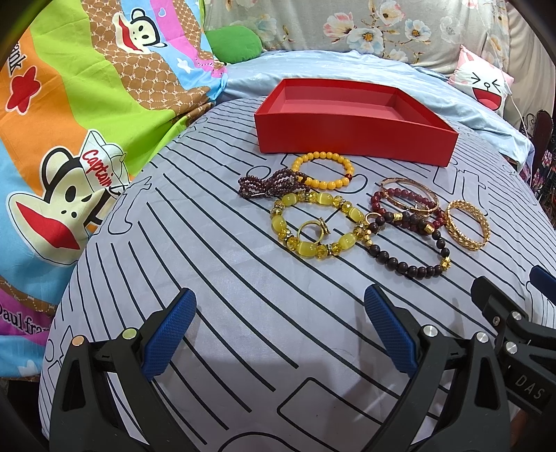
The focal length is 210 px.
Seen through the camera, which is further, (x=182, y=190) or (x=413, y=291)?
(x=182, y=190)

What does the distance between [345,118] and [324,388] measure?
223mm

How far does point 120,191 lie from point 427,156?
0.436 meters

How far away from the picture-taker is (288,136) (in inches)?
8.49

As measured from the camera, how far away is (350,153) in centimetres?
22.0

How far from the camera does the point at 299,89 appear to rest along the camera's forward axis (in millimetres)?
364

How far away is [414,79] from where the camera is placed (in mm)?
553

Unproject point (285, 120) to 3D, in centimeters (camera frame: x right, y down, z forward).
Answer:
(0.8, -10.9, 20.1)

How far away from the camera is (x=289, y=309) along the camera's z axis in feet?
0.398

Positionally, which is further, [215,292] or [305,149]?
[305,149]

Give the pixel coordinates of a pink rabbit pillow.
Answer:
(483,83)

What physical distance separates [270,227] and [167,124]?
0.324 metres

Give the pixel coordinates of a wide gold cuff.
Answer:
(467, 224)

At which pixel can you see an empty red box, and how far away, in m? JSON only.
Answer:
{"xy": [351, 136], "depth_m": 0.202}

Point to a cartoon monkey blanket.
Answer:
[70,122]

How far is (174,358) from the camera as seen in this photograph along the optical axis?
0.101m

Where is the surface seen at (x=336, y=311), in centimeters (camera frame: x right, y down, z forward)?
(3.5, 5.1, 11.8)

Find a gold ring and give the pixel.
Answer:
(313, 231)

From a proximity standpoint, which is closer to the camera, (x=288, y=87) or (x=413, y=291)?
(x=413, y=291)

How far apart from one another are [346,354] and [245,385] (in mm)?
58

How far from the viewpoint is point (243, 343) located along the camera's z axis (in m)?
0.109

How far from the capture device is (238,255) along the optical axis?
15.1 centimetres

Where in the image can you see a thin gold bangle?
(410, 195)
